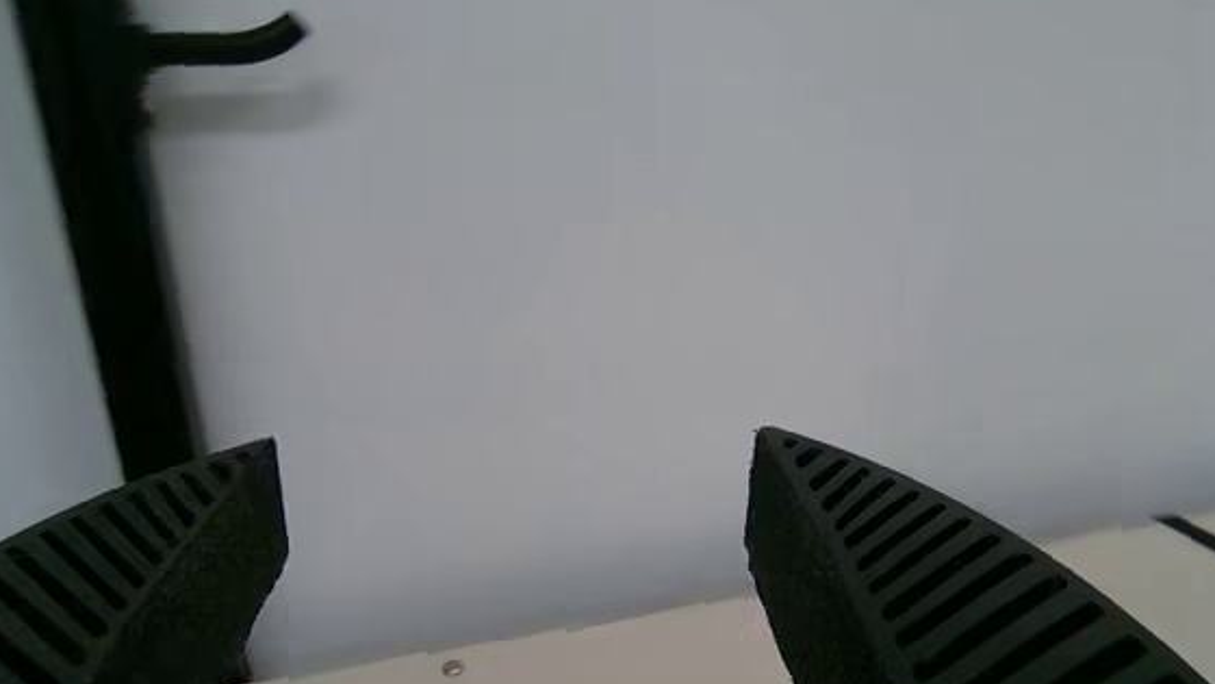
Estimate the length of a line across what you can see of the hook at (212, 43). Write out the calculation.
Real size ≈ 9.1 cm
Opposite edges: (135, 50), (308, 35)
Apparent size = √((308 - 135)² + (50 - 35)²) = 174 px
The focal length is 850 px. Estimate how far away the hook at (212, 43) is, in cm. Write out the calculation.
Depth = focal length × real size / apparent size = 850 × 9.1 / 174 = 44.5 cm
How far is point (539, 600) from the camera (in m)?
0.628
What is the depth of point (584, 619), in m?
0.641
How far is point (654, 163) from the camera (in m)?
0.554
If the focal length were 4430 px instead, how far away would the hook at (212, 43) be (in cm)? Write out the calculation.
Depth = focal length × real size / apparent size = 4430 × 9.1 / 174 = 231.7 cm
